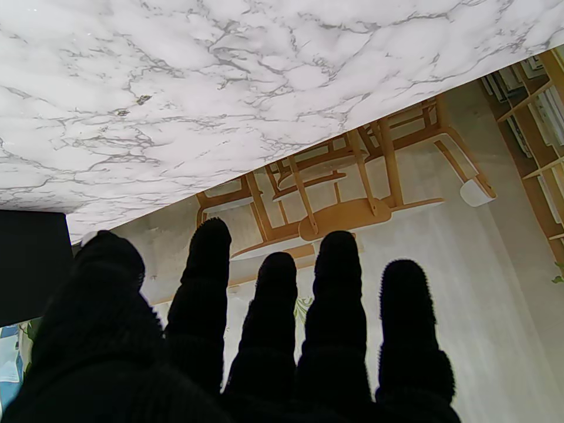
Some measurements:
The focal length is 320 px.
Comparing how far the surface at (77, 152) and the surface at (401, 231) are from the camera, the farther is the surface at (401, 231).
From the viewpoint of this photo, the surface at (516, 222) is 58.4 centimetres away.
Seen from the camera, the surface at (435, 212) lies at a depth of 61.5 centimetres.
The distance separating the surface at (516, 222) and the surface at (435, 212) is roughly 12.8 centimetres.
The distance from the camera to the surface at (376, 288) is 60.5 centimetres.
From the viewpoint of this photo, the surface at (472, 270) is 58.0 centimetres away.
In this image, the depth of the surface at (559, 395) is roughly 52.4 centimetres.
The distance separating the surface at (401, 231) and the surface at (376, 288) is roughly 11.7 centimetres.
